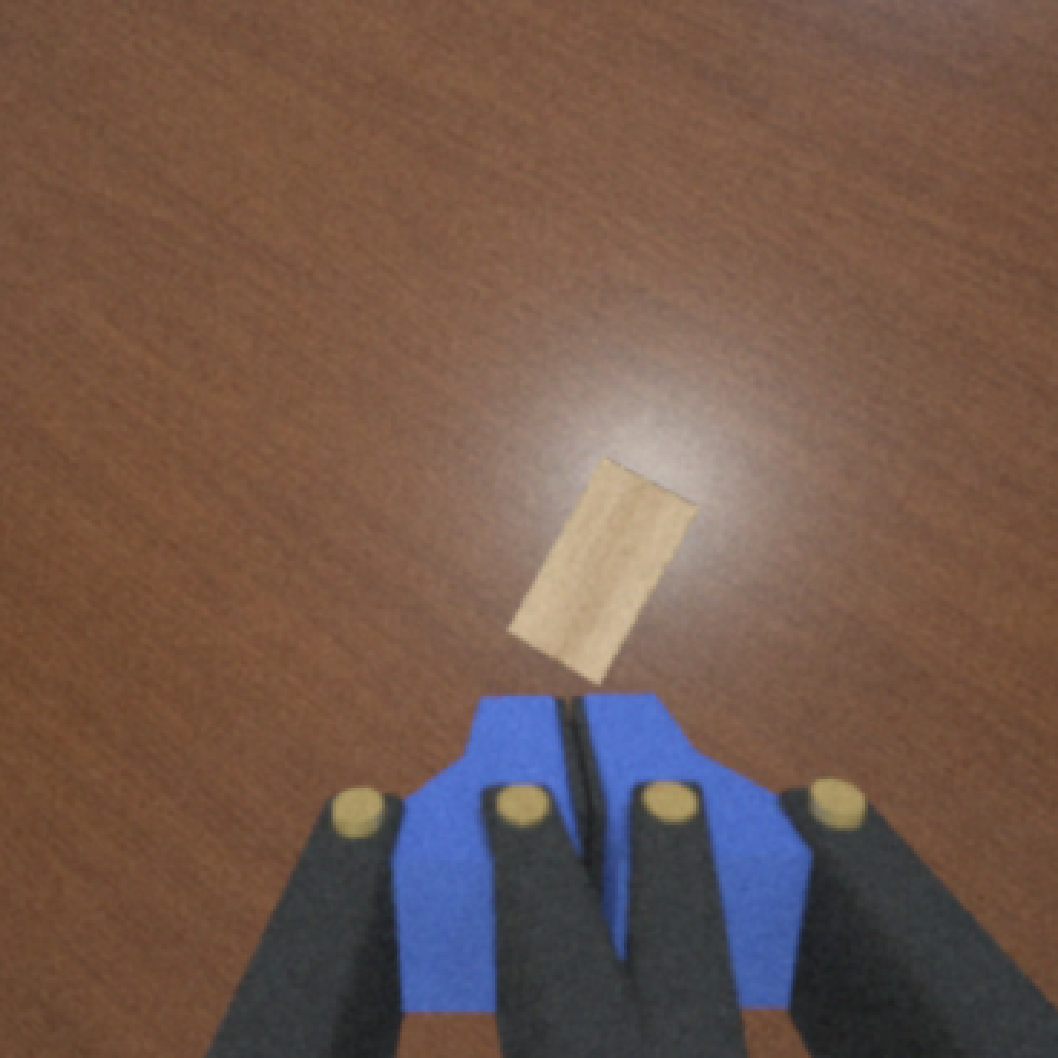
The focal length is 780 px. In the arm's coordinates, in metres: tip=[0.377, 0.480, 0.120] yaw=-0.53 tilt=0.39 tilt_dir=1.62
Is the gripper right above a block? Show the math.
Block: at (602, 570)
Where the gripper would land: (617, 594)
Error right in the image ≈ -0.004 m
Error up in the image ≈ 0.007 m
Image right, in the arm's axes = (cos(yaw), sin(yaw)) = (cos(-0.53), sin(-0.53)) = (0.863, -0.506)
Image up, in the arm's axes = (-sin(yaw), cos(yaw)) = (0.506, 0.863)
Move = error right × image right + error up × image up = -0.004 × (0.863, -0.506) + 0.007 × (0.506, 0.863) = (0.000, 0.008) m
Target = tip + move = (0.377, 0.480) + (0.000, 0.008) = (0.377, 0.488) m
Length of the move = √(0.000² + 0.008²) = 0.008 m
Lined up (within 0.02 m)? 0.008 < 0.02, so yes
